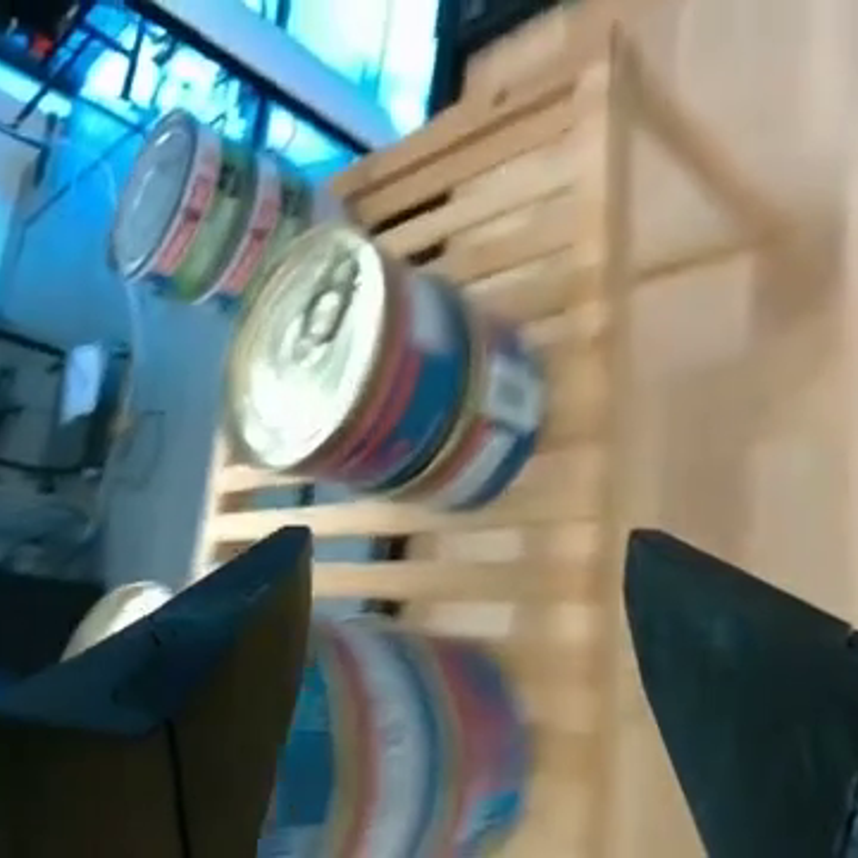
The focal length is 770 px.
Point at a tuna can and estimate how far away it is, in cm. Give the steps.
Position in the image: (351, 344)
Endpoints: (319, 478), (376, 249)
Apparent size = √((376 − 319)² + (478 − 249)²) = 236 px
Physical size ≈ 7.2 cm
Depth = focal length × physical size / apparent size = 770 × 7.2 / 236 = 23.5 cm
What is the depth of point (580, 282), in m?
0.275
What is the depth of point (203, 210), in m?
0.333
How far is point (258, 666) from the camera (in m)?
0.078
